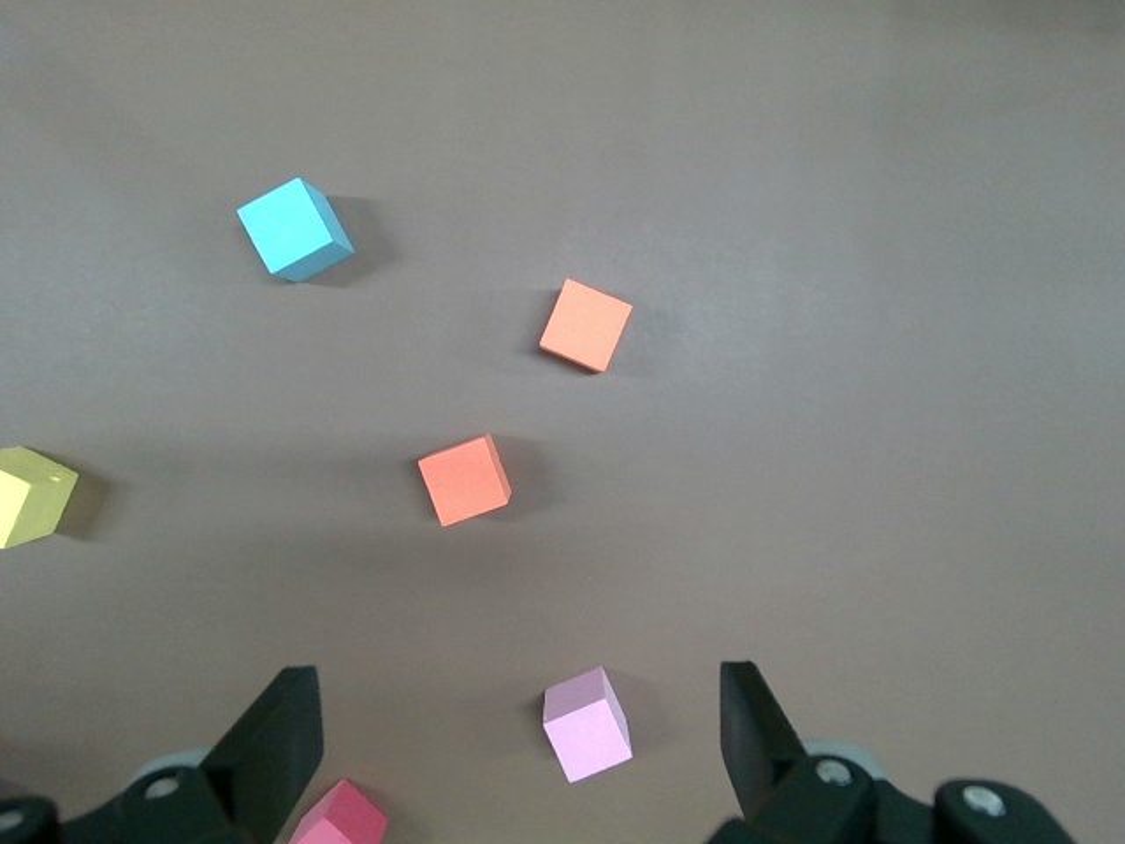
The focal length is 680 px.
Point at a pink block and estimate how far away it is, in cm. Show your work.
Pixel: (584, 720)
Edges: (566, 680), (604, 769)
Size in the image = √((604 − 566)² + (769 − 680)²) = 97 px
Real size ≈ 8.3 cm
Depth = focal length × real size ÷ size in the image = 680 × 8.3 ÷ 97 = 58.2 cm
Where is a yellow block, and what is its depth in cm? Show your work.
Pixel: (37, 487)
Edges: (38, 456), (38, 537)
Size in the image = 537 − 456 = 81 px
Real size ≈ 7.3 cm
Depth = focal length × real size ÷ size in the image = 680 × 7.3 ÷ 81 = 61.3 cm
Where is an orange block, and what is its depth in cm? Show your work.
Pixel: (587, 317)
Edges: (552, 311), (618, 340)
Size in the image = √((618 − 552)² + (340 − 311)²) = 72 px
Real size ≈ 5.9 cm
Depth = focal length × real size ÷ size in the image = 680 × 5.9 ÷ 72 = 55.7 cm
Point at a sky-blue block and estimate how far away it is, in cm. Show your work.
Pixel: (294, 229)
Edges: (274, 191), (317, 272)
Size in the image = √((317 − 274)² + (272 − 191)²) = 92 px
Real size ≈ 7.2 cm
Depth = focal length × real size ÷ size in the image = 680 × 7.2 ÷ 92 = 53.2 cm
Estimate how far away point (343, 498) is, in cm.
63.0
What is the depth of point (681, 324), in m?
0.62
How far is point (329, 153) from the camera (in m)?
0.61
